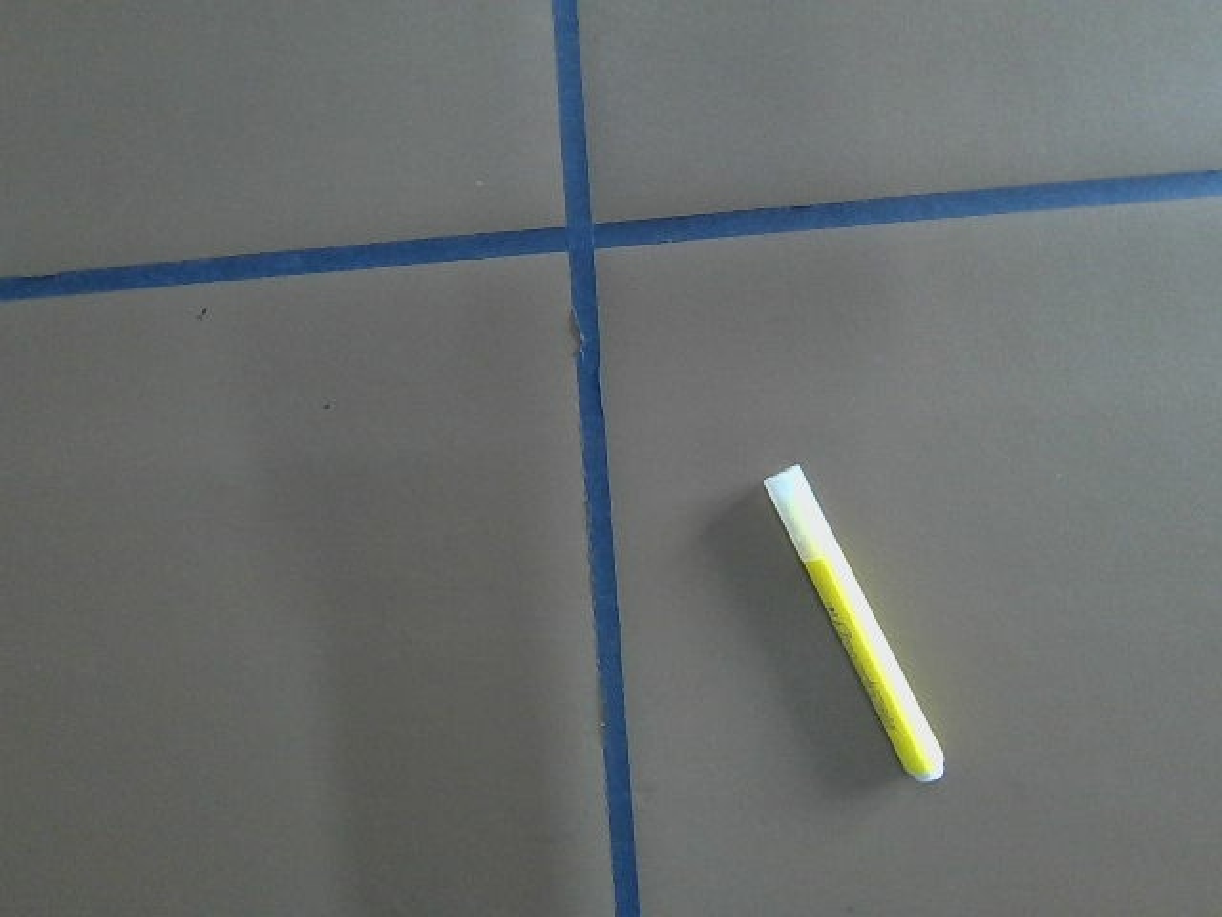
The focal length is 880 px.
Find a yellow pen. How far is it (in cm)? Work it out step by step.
Position in the image: (919, 749)
Edge pixels: (781, 472), (933, 780)
Apparent size = sqrt((933 - 781)^2 + (780 - 472)^2) = 343 px
Real size: about 13.3 cm
Depth = focal length * real size / apparent size = 880 * 13.3 / 343 = 34.1 cm
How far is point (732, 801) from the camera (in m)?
0.358
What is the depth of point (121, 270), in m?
0.368
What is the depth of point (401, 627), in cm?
36.5
